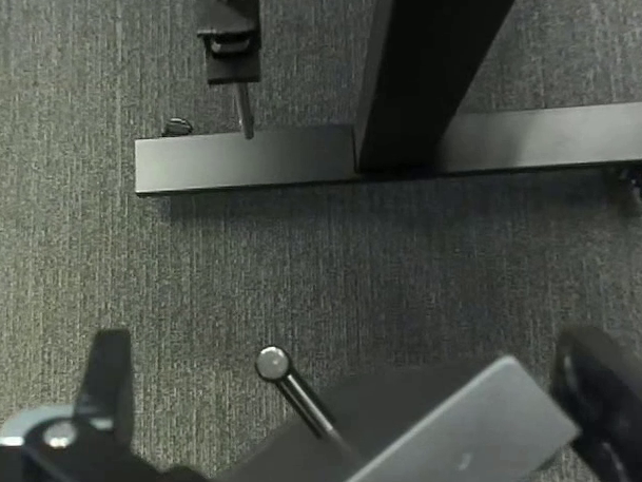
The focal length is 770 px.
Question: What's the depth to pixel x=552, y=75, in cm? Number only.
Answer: 103.0

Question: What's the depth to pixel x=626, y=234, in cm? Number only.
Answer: 99.1

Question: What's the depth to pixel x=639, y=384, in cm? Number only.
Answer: 14.1

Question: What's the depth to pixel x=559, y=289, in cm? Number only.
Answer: 97.9

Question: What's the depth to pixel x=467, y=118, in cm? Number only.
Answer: 94.9

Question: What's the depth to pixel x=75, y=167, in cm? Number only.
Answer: 101.8

